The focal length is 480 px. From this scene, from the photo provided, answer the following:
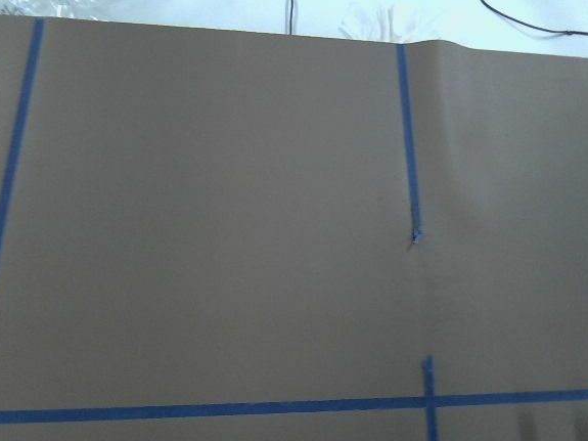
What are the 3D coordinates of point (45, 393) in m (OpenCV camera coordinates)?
(-0.210, 0.146, 0.403)

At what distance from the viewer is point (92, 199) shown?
1.509 feet

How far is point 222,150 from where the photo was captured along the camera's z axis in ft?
1.621

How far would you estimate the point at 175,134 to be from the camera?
1.617 ft

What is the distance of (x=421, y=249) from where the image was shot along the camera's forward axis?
1.609 feet

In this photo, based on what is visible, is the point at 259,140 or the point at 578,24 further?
the point at 578,24

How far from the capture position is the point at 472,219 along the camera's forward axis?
50.9 centimetres

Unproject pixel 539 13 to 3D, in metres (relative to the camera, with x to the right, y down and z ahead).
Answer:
(0.393, -0.331, 0.759)

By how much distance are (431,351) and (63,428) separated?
0.335 metres

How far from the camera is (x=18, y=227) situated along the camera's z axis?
0.442 meters

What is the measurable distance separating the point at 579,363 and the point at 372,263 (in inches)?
9.26

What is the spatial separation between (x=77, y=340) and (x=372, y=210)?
30.6cm

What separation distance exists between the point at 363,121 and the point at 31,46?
358 mm

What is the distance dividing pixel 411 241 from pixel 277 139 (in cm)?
17.7

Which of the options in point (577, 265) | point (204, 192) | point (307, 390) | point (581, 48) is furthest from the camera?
point (581, 48)

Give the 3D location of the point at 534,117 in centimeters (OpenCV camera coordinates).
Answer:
(28.6, -12.3, 56.2)

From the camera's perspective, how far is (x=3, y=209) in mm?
445

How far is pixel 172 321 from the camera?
43.5 cm

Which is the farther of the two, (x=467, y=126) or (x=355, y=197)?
(x=467, y=126)

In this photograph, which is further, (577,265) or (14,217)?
(577,265)

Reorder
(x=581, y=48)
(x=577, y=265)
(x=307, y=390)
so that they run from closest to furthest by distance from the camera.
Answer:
(x=307, y=390), (x=577, y=265), (x=581, y=48)

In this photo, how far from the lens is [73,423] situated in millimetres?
398

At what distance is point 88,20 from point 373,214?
0.370 meters
